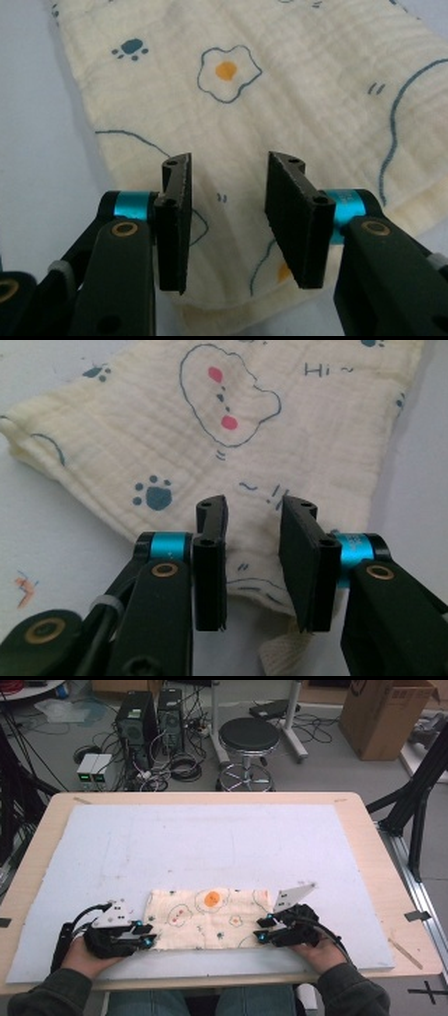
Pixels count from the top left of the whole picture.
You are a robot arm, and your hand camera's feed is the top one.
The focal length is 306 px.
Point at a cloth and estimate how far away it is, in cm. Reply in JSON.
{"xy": [323, 84], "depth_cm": 13.1}
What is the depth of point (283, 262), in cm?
10.3
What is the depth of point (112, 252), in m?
0.06
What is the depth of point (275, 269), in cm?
10.2
